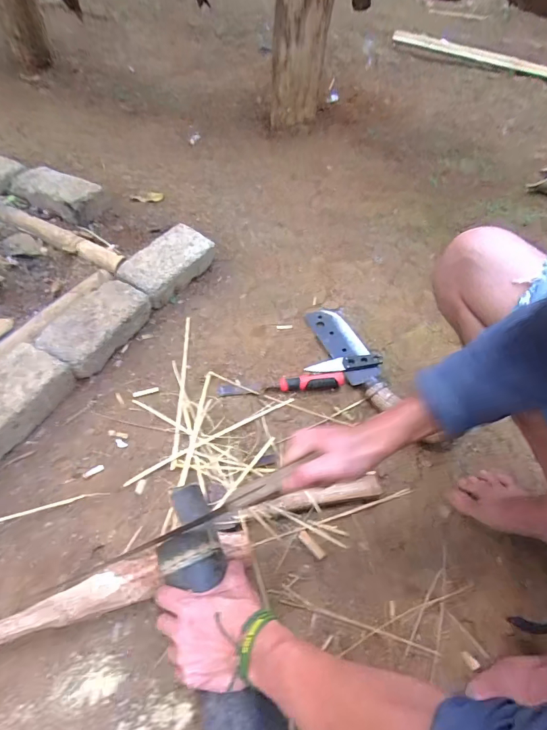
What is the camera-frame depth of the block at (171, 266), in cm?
87.1
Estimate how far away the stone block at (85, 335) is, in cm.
76.2
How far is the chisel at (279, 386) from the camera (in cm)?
74.6
